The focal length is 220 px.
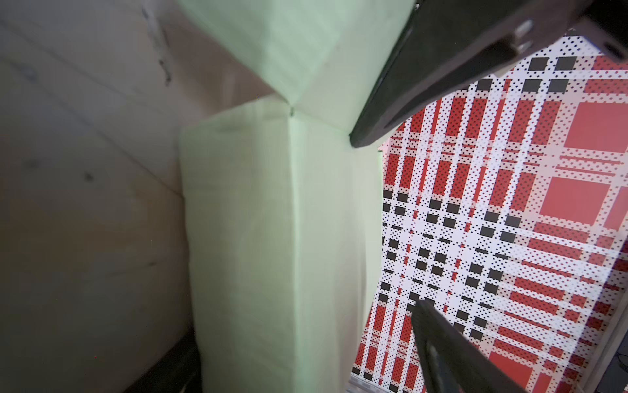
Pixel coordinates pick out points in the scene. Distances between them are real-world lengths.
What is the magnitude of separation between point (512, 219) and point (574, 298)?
0.542 ft

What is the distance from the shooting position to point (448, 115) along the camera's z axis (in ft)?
1.443

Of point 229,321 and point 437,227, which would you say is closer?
point 229,321

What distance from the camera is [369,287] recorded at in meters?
0.145

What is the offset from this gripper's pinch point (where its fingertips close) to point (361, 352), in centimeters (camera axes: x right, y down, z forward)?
(11.9, 36.1, 50.6)

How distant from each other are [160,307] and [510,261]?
22.59 inches

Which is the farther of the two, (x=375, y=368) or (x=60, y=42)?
(x=375, y=368)

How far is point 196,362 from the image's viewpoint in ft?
0.232

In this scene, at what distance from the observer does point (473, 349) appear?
68 mm

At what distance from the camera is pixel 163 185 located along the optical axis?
0.064m

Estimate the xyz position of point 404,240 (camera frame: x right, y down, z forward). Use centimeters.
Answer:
(20.4, 10.8, 52.1)

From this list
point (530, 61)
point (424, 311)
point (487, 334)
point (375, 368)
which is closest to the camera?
point (424, 311)

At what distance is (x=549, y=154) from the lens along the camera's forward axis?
38.6cm

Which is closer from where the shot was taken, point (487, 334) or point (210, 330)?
point (210, 330)

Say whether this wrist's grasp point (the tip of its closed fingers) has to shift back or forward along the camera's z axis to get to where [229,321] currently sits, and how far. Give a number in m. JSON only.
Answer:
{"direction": "back", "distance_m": 0.030}

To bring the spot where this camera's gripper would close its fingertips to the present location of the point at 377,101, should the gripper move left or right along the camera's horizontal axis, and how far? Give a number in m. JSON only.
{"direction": "right", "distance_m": 0.022}

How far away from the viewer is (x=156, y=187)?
0.206ft

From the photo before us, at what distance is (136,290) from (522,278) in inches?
23.60

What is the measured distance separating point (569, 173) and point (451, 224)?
19.9 cm

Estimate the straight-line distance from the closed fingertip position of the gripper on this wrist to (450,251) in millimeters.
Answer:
490

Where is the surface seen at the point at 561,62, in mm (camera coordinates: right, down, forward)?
(397, -198, 359)

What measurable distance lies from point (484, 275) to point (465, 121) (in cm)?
30.0

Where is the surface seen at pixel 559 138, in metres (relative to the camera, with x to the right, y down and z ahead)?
(0.413, -0.085, 0.377)

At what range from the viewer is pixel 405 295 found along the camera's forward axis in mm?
539

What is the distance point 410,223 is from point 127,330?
0.521 m

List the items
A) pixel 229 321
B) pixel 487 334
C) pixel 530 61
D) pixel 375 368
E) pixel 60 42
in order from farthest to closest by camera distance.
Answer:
pixel 375 368, pixel 487 334, pixel 530 61, pixel 229 321, pixel 60 42

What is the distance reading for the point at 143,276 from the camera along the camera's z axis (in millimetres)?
64
